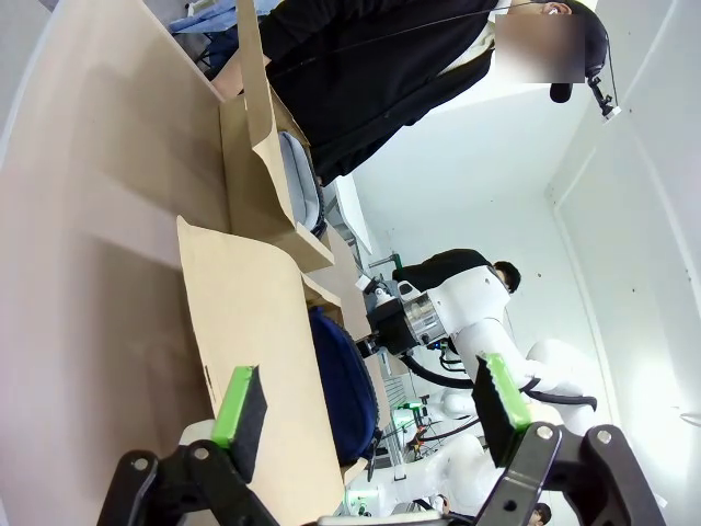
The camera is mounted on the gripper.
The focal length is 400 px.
[request] camera to the spot at 576,467 distance pls
Tell me briefly.
[reply] Around 8.7 cm.
[request] Could you estimate how far the spot at 207,458 is from the camera? Tell me briefly.
[reply] Roughly 8.9 cm.
[request] Which one's nearer, the spot at 267,445 or the spot at 324,64? Answer in a sentence.
[reply] The spot at 267,445 sits closer.
[request] Where along the depth axis is the spot at 531,139, counting from the camera? Answer in a sentence.
[reply] The camera is 318.5 cm from the spot at 531,139.
[request] What's the distance to the spot at 413,312 from the camera position? Answer in a sentence.
[reply] It's about 65.2 cm away.
[request] depth from camera for the spot at 343,467
Tell me briefly.
[reply] 47.5 cm, roughly.
[request] Determine the distance from the spot at 531,139 to the spot at 267,445. Tell me briefly.
[reply] roughly 361.3 cm
